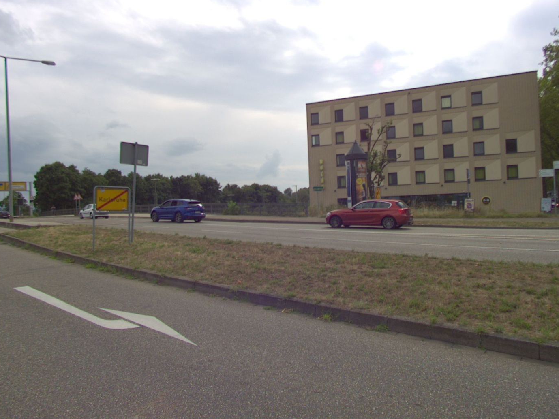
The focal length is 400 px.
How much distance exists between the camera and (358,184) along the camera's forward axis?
28928 millimetres

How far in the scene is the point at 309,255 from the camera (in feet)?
27.4

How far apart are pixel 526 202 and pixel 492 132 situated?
808 cm

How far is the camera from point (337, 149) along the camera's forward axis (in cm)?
5137

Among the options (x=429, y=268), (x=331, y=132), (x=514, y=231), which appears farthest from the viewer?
(x=331, y=132)

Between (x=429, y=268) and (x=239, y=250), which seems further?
(x=239, y=250)

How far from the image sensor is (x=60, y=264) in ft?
33.8

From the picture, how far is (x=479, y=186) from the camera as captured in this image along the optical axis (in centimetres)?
4553

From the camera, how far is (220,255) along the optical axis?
8.99 metres

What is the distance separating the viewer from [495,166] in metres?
44.9

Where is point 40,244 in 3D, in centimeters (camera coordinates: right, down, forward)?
(-806, 114, 1341)

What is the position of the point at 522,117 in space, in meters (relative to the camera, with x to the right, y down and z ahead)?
(26.00, -9.54, 43.83)

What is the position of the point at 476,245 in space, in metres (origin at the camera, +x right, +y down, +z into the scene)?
(5.40, 0.96, 11.32)

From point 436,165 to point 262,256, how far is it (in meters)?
43.1

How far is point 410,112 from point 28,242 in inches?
1720

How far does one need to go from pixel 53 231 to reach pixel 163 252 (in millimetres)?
10088

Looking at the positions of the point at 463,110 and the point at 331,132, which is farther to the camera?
the point at 331,132

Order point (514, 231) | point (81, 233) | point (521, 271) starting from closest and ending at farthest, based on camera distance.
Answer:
point (521, 271)
point (81, 233)
point (514, 231)

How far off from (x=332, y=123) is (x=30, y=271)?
150 feet

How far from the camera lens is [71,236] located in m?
14.8

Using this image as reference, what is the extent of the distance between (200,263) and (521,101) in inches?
1832

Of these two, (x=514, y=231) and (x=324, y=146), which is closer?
(x=514, y=231)

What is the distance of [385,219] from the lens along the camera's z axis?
19.3 metres
